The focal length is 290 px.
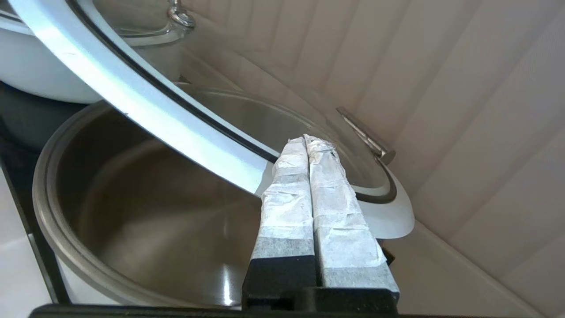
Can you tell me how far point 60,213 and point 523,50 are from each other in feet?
1.532

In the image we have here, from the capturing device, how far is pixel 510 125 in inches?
13.16

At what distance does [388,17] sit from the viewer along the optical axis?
40.0cm

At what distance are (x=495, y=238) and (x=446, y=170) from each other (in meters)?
0.107

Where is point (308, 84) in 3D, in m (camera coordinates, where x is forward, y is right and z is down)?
(0.529, 0.047, -0.141)

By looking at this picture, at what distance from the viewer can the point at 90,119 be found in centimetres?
29.2

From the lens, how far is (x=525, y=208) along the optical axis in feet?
1.132

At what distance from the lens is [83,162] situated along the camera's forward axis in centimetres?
28.8

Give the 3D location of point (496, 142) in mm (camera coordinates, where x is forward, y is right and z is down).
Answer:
(349, 266, -22)

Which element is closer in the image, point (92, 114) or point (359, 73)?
point (92, 114)

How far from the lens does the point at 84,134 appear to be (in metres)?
0.285

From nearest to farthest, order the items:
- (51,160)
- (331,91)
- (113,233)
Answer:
(51,160) < (113,233) < (331,91)

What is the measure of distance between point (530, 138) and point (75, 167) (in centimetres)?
49.3

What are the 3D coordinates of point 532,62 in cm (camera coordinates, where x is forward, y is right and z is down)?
(30.6, 27.3, -10.7)

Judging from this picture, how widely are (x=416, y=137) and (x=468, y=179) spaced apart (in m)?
0.089

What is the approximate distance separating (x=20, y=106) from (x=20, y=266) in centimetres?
29.0

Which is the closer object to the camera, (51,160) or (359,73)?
(51,160)

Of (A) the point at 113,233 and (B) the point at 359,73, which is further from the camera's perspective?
(B) the point at 359,73

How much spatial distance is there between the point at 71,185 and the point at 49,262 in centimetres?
7.8

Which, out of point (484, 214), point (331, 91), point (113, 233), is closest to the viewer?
point (113, 233)

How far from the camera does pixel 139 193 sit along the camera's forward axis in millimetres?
338

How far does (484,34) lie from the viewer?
1.080 feet

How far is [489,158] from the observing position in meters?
0.359
